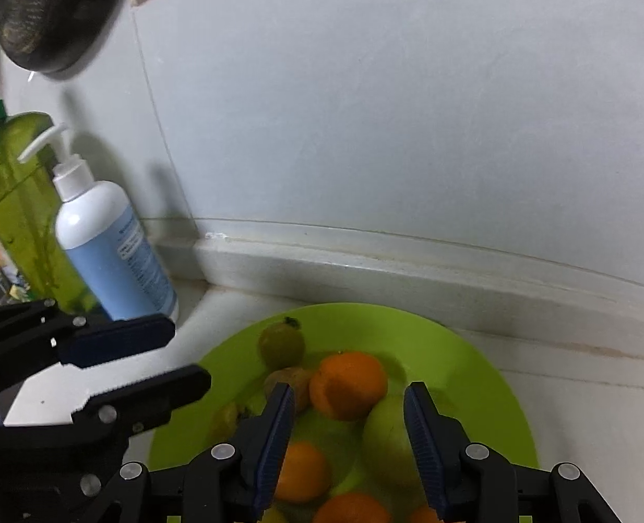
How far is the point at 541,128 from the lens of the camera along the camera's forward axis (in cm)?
12.4

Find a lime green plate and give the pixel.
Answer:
(480, 363)

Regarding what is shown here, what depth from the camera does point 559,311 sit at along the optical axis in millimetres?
169

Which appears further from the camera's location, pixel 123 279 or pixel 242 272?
pixel 242 272

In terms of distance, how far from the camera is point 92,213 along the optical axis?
0.165 metres

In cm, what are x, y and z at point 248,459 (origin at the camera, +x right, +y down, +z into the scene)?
(-2.0, 5.0, 7.0)

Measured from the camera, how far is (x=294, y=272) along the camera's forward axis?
0.235m

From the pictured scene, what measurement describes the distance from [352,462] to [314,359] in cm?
7.0

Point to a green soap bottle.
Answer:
(16, 196)

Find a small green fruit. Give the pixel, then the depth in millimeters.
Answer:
(282, 345), 186 millimeters

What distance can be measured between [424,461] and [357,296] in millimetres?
156

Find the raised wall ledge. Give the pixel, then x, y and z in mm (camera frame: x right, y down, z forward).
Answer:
(449, 284), at (81, 14, 193)

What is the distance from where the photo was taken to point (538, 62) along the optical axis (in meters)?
0.104

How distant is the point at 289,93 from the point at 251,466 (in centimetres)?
17.3

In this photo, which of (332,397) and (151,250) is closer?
(332,397)

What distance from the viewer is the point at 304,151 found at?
18.4 cm

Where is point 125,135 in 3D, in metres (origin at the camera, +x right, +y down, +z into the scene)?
(-0.162, -0.109, 0.215)

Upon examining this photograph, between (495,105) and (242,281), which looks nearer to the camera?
(495,105)

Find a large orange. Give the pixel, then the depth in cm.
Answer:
[348,385], 15.1 cm

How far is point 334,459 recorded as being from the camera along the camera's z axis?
15.1 cm

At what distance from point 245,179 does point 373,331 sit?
13.3cm

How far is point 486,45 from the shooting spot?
11.0 centimetres
